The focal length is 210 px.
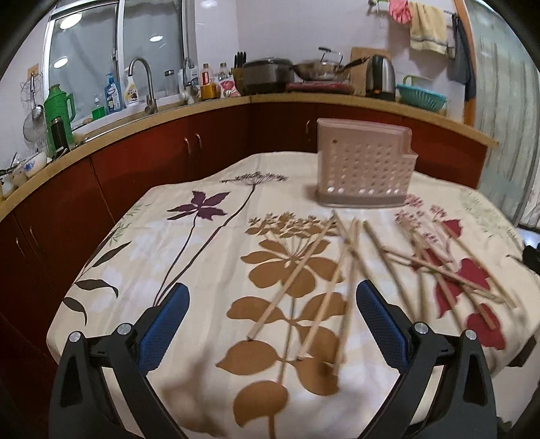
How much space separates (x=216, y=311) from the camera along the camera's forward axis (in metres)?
0.207

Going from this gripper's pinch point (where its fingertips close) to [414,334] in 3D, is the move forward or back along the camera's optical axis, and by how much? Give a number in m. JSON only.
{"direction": "back", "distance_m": 0.068}

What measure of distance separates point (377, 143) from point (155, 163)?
0.697 metres

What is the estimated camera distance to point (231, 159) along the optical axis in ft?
3.115

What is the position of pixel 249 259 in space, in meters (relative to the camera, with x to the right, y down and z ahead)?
(-0.028, 0.042, 0.268)

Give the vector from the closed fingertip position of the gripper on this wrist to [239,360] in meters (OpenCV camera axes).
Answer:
(-0.029, 0.090, 0.032)

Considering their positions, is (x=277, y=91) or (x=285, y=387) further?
(x=277, y=91)

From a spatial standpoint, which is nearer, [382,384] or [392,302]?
[382,384]

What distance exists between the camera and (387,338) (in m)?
0.074

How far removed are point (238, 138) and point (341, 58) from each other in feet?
2.217

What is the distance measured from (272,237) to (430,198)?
1.259ft

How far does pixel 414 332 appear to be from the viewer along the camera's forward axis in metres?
0.063

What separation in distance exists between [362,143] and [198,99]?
48.24 inches

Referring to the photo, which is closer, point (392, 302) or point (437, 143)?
point (392, 302)

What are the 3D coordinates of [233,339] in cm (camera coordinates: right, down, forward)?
(-3.8, 11.1, 18.0)

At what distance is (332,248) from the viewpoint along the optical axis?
0.277 meters

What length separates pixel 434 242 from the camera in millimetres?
263

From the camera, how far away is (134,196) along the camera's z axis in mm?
617

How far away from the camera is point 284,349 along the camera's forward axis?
0.561 feet

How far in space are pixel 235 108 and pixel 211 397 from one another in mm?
1023

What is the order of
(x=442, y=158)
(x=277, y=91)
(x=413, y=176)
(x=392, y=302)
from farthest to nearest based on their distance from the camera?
(x=277, y=91) → (x=442, y=158) → (x=413, y=176) → (x=392, y=302)

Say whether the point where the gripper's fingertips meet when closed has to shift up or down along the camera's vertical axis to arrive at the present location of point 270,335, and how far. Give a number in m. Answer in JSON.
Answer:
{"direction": "down", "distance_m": 0.072}

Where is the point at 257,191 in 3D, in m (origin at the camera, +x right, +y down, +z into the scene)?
(-0.027, -0.070, 0.414)

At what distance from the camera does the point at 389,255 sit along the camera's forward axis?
254 mm

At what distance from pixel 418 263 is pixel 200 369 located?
29.2 cm

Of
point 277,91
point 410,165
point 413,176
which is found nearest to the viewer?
point 410,165

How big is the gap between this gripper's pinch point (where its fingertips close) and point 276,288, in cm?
10.5
